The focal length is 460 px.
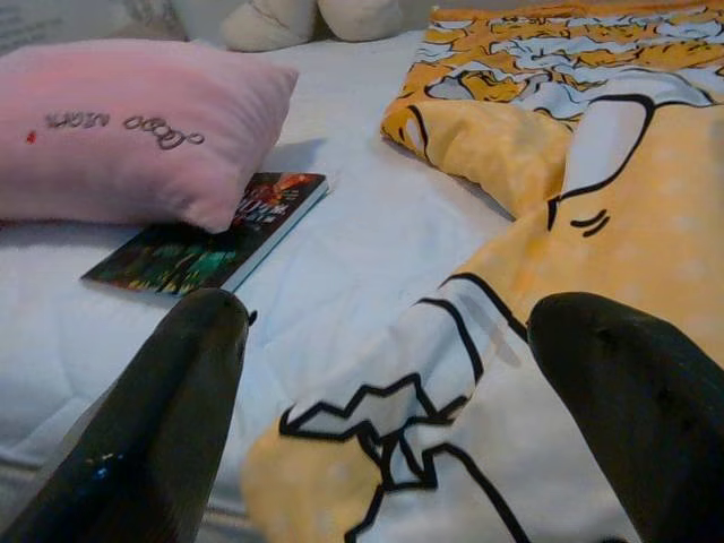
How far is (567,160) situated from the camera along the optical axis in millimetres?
330

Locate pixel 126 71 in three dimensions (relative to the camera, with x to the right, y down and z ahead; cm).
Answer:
(-20.2, -17.2, 40.1)

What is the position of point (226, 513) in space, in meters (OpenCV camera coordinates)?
(-0.085, 0.157, 0.300)

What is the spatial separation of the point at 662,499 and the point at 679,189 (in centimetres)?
23.2

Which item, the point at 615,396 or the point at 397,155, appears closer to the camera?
the point at 615,396

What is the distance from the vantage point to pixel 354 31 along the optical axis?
3.701ft

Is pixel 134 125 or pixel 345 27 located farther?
pixel 345 27

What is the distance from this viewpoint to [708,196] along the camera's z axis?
0.239 m

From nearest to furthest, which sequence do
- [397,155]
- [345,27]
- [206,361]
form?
[206,361]
[397,155]
[345,27]

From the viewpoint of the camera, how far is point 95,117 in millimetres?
374

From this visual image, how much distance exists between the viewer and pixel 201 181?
37.1 centimetres

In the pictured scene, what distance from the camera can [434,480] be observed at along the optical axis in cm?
24.4

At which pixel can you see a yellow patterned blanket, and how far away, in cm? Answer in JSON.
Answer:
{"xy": [588, 248], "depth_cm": 26.7}

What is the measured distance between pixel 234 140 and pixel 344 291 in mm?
173

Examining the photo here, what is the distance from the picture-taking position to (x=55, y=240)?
45.7 cm

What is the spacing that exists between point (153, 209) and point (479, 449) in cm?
31.5

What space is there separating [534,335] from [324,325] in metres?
0.228

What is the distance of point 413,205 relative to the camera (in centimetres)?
42.8
